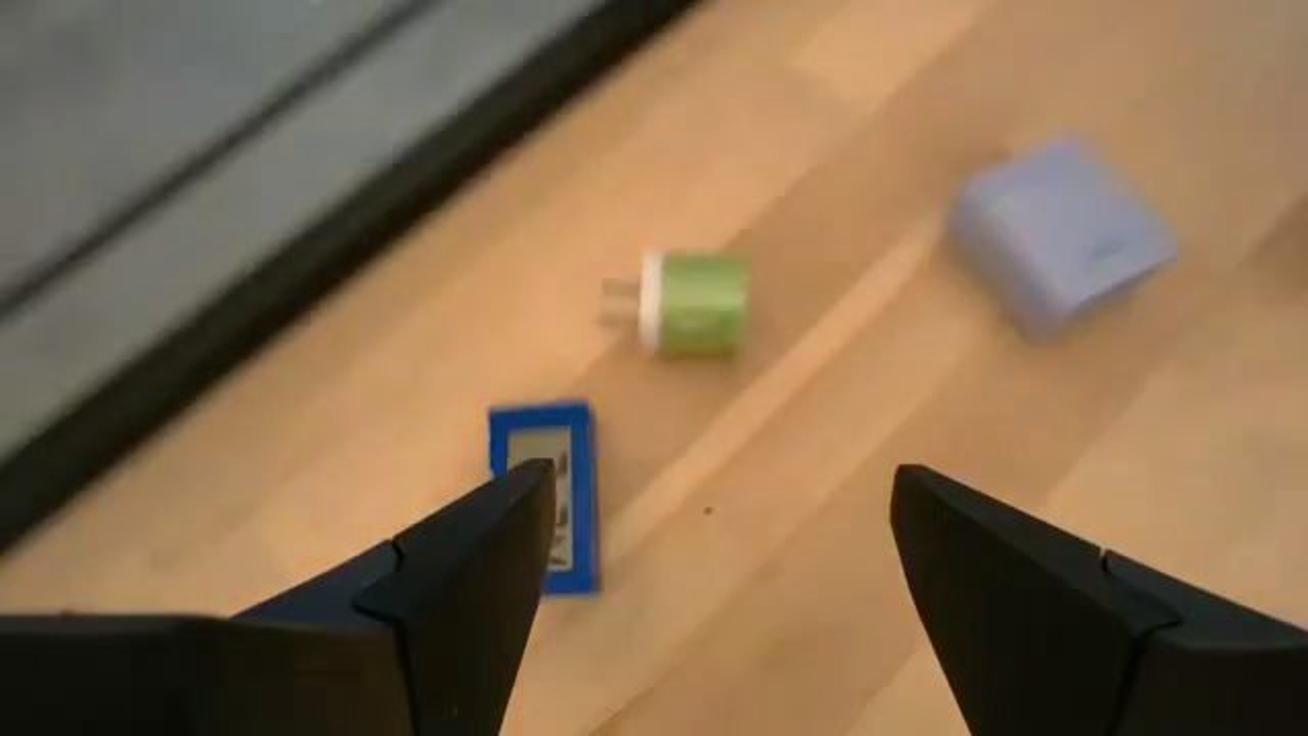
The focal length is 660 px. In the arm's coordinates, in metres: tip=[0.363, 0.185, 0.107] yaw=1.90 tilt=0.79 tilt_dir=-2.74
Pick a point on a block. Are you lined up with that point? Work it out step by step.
Block: pixel (1059, 238)
Spot straight below the gripper: (719, 583)
Error right in the picture ≈ 0.115 m
Error up in the picture ≈ 0.101 m
Picture right, in the arm's axes = (cos(yaw), sin(yaw)) = (cos(1.90), sin(1.90)) = (-0.323, 0.946)
Picture up, in the arm's axes = (-sin(yaw), cos(yaw)) = (-0.946, -0.323)
Move = error right × picture right + error up × picture up = 0.115 × (-0.323, 0.946) + 0.101 × (-0.946, -0.323) = (-0.133, 0.076) m
Goal = tip + move = (0.363, 0.185) + (-0.133, 0.076) = (0.230, 0.261) m
Distance to move = √((-0.133)² + 0.076²) = 0.153 m
Lined up (within 0.02 m)? 0.153 ≥ 0.02, so no
